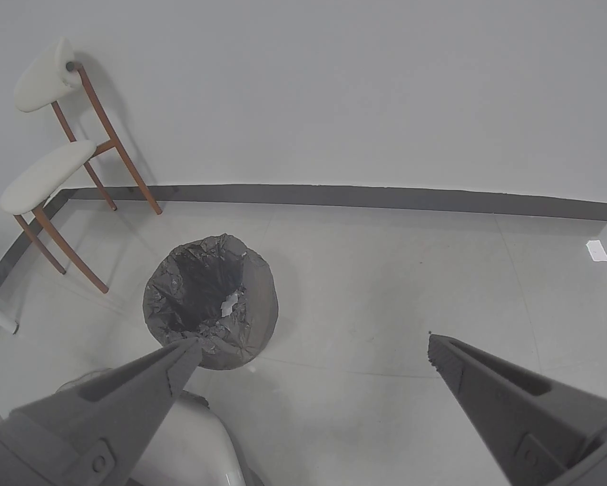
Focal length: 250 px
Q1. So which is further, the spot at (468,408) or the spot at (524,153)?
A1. the spot at (524,153)

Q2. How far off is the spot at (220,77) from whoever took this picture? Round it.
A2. 57 centimeters

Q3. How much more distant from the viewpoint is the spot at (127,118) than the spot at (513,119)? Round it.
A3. 27 centimeters

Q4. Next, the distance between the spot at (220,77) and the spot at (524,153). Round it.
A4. 89 centimeters

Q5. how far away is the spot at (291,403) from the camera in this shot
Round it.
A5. 49 centimeters

